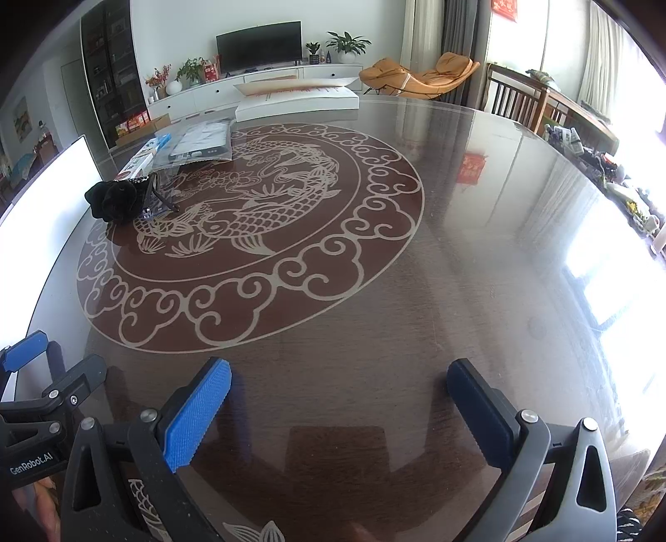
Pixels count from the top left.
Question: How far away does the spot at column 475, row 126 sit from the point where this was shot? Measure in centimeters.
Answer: 35.8

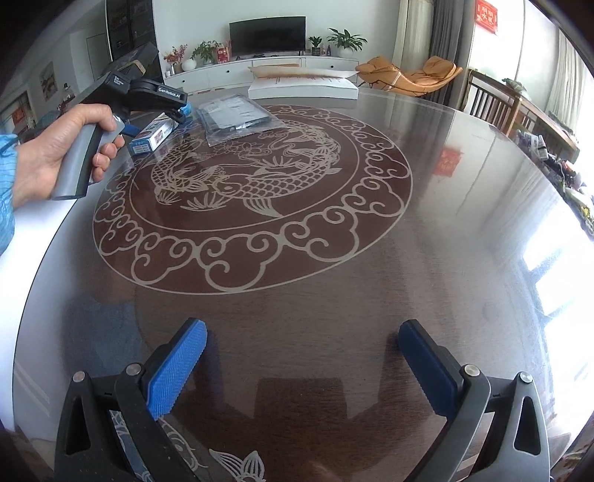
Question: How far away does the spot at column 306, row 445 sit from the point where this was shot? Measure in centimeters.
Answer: 8.1

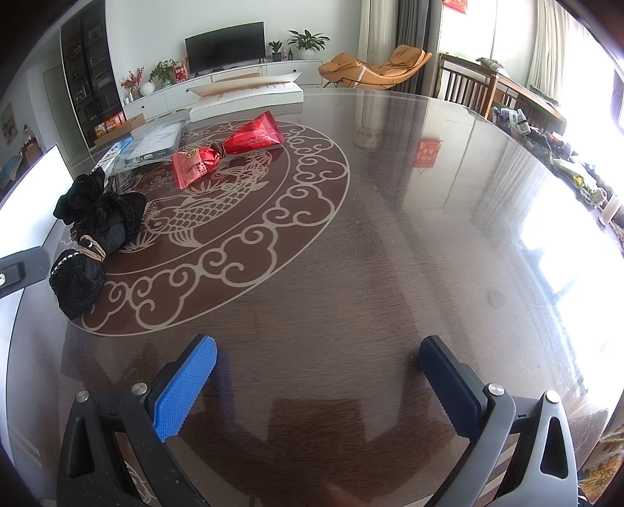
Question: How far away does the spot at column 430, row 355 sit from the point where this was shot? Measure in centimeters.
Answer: 9.8

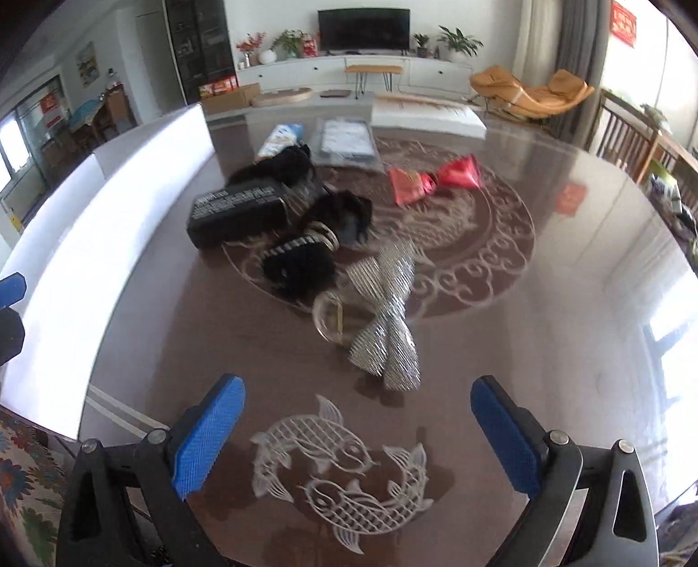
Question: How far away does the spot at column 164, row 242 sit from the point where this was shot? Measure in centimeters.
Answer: 28.7

